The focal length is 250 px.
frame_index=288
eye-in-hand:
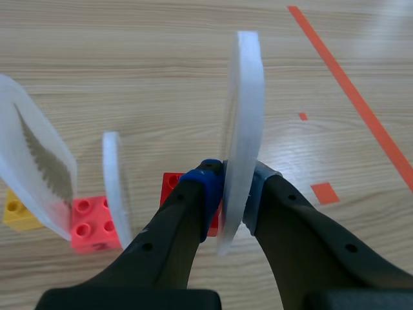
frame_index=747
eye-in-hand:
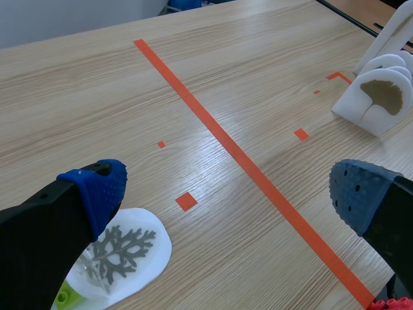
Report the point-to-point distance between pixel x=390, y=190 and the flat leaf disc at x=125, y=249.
The distance from pixel x=390, y=190 to the flat leaf disc at x=125, y=249 is 10.1 in.

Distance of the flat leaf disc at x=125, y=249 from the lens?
Relative to the camera, the flat leaf disc at x=125, y=249 sits at a depth of 10.6 in.

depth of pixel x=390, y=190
Pixel x=390, y=190 sits 3.1 in from the camera.

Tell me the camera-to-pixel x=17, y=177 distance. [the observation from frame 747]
The z-distance from the camera to pixel x=17, y=177 is 11.8 in.

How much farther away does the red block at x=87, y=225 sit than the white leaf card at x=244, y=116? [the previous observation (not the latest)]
Depth-wise, the red block at x=87, y=225 exceeds the white leaf card at x=244, y=116 by 2.7 in.

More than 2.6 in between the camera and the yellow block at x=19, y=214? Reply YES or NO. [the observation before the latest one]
YES

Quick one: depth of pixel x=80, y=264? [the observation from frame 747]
Along the camera's viewing axis, pixel x=80, y=264 is 10.2 in out.

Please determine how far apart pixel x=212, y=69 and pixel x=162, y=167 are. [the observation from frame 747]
The estimated distance from pixel x=162, y=167 to pixel x=212, y=69 is 9.0 in.

